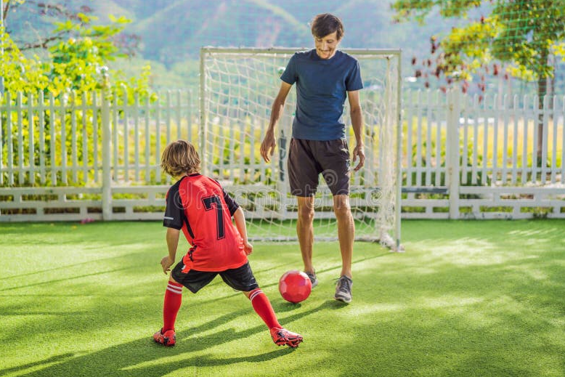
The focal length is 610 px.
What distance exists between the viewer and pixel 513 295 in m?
3.86

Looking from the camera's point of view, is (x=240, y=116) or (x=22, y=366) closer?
(x=22, y=366)

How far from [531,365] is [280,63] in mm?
7086

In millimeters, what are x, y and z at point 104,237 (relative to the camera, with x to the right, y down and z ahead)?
(-1747, 479, 6045)

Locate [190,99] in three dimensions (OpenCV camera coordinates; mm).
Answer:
(-1085, -1055, 7256)

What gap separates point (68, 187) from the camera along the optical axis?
7.13 m

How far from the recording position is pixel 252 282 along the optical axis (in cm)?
289

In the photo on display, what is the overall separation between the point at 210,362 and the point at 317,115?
1.80m

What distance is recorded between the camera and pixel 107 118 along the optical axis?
23.5ft

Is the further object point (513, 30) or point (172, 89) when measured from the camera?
point (513, 30)

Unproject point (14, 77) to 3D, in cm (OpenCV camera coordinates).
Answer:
(-332, -138, 761)

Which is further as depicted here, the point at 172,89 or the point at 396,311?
the point at 172,89

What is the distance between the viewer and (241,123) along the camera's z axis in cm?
696

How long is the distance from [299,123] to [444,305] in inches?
56.5

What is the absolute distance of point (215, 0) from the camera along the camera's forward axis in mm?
29837

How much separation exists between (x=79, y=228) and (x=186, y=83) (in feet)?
65.8

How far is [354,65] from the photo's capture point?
12.6 feet

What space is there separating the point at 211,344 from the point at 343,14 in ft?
98.8

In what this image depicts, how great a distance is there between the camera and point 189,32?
2829 centimetres

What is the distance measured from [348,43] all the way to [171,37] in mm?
7944

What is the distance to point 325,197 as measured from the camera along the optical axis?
7183 mm

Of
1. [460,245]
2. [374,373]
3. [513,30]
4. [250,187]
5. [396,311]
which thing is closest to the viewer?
[374,373]

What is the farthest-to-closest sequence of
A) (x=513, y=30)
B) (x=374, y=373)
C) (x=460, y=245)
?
1. (x=513, y=30)
2. (x=460, y=245)
3. (x=374, y=373)
